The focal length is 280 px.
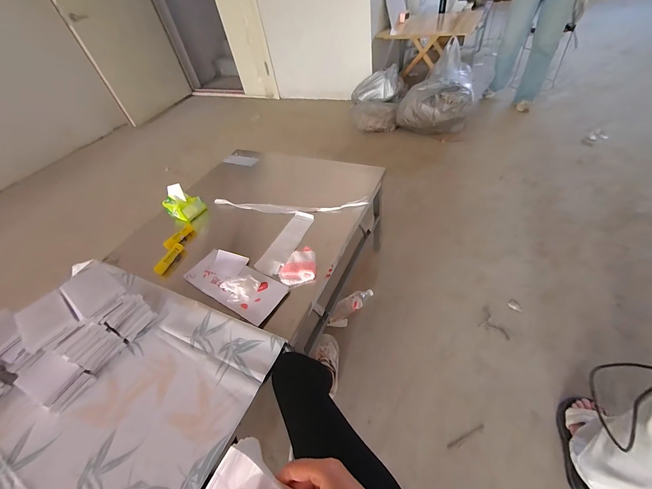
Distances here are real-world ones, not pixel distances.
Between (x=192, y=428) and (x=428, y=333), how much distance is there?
945 mm

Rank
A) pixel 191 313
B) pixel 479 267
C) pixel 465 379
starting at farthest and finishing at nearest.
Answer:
pixel 479 267
pixel 465 379
pixel 191 313

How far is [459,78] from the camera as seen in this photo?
2.387 meters

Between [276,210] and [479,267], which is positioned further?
[479,267]

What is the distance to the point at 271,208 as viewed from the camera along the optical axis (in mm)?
1081

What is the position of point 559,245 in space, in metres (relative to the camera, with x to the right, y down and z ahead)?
(1.145, 0.004, 1.377)

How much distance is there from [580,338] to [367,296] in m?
0.874

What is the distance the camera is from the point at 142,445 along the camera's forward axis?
1.833ft

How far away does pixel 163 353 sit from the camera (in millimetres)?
684

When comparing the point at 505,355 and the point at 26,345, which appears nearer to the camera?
the point at 26,345

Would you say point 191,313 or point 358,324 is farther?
point 358,324

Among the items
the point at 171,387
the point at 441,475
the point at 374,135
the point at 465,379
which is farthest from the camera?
the point at 374,135

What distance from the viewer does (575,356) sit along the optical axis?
113.3cm

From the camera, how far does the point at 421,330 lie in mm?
1209

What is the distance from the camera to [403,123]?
2396mm

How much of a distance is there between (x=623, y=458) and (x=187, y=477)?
0.929 meters

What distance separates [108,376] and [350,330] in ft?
2.701

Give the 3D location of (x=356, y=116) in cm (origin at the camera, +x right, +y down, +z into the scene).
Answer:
(26.6, -110.4, 242.1)

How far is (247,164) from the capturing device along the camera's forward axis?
4.392 feet

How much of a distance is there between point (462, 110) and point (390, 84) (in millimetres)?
671

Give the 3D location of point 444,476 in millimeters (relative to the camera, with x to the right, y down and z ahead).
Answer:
(372, 725, 879)

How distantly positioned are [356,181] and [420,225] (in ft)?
1.973

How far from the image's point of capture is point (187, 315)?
75.2 cm
